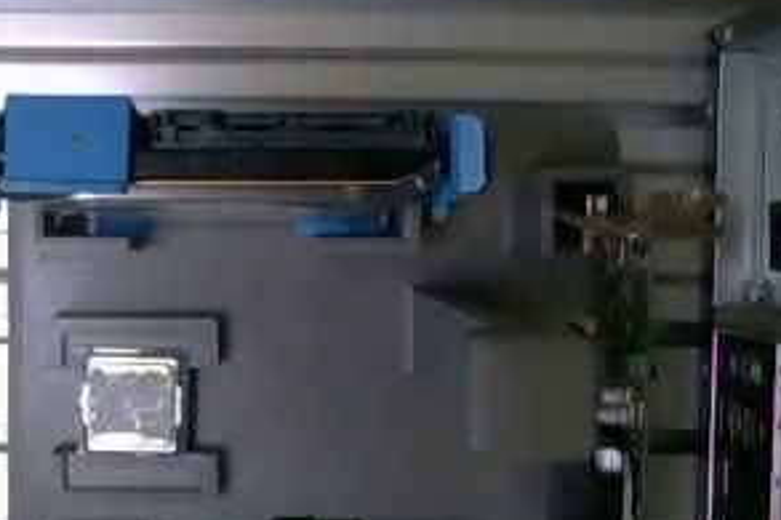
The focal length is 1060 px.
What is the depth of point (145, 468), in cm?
36.3
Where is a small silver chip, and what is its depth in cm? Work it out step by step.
Location: (131, 390)
Opposite edges: (81, 402), (182, 402)
Apparent span = 182 - 81 = 101 px
Real span ≈ 3.5 cm
Depth = focal length · real span / apparent span = 1060 · 3.5 / 101 = 36.7 cm
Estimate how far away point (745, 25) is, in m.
0.350
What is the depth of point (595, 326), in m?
0.342
